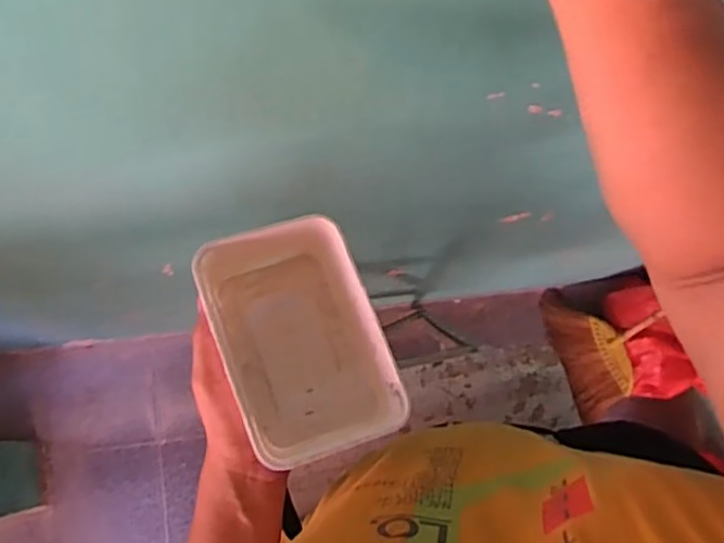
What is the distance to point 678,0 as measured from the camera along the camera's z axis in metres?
0.286

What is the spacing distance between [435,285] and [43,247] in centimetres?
93.3

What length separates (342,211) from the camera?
1141 millimetres

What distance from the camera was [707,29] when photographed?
29.8cm

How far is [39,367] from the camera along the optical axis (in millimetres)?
1952

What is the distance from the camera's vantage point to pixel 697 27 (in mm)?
294

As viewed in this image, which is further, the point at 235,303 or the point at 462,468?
the point at 235,303

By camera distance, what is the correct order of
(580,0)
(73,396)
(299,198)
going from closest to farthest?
(580,0), (299,198), (73,396)

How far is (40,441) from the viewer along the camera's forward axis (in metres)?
1.974

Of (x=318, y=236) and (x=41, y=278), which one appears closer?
(x=318, y=236)

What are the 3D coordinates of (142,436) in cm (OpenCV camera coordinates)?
(-60.5, 45.4, 186.3)

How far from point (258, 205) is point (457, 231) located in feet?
1.805

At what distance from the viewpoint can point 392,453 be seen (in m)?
0.502

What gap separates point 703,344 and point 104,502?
1771 millimetres

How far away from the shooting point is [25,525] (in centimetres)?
180.3

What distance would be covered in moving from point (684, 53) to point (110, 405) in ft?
6.744

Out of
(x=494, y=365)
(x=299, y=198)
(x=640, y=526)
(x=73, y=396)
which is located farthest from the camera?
(x=73, y=396)

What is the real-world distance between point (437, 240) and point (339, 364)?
3.078ft

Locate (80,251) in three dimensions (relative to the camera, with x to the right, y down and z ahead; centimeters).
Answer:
(-57.3, -4.1, 136.8)

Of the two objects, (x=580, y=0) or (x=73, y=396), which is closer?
(x=580, y=0)

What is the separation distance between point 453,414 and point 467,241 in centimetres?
85.7

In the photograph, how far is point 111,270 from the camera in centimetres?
155.0

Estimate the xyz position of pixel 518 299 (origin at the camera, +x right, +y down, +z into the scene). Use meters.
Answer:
(0.462, 0.082, 2.072)
